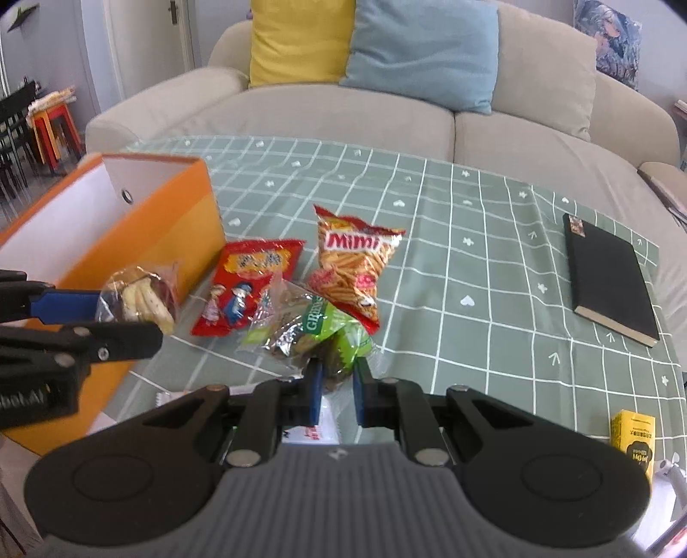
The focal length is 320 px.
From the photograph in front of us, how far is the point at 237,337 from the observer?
0.275m

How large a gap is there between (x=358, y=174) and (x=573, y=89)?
2.712ft

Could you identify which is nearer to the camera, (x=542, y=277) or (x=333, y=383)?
(x=333, y=383)

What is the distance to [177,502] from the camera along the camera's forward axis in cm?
4.0

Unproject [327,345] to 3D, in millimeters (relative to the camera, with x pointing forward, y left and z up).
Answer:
(139, 5, -25)

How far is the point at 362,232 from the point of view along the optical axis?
26.5 cm

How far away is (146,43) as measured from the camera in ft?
5.425

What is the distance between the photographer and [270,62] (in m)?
0.871

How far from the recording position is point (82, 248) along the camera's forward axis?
340mm

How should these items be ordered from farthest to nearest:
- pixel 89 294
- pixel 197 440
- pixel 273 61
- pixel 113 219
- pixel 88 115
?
1. pixel 88 115
2. pixel 273 61
3. pixel 113 219
4. pixel 89 294
5. pixel 197 440

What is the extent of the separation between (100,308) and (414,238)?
0.322 meters

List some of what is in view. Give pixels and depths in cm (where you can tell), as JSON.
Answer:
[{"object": "red snack bag", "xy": [244, 286], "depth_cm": 28.0}, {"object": "sofa", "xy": [343, 112], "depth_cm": 65.9}, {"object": "Mimi bag", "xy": [355, 261], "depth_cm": 25.9}, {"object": "green clear-wrapped packet", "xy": [310, 333]}, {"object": "black notebook", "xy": [609, 274], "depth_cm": 31.3}]

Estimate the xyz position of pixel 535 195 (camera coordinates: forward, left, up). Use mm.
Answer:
(442, -322, 154)

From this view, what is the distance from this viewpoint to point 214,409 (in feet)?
0.249

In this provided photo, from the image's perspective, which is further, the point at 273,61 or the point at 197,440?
the point at 273,61

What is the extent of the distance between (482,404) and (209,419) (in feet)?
0.240

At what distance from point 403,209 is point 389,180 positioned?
83 millimetres

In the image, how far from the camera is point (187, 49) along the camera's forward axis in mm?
2070
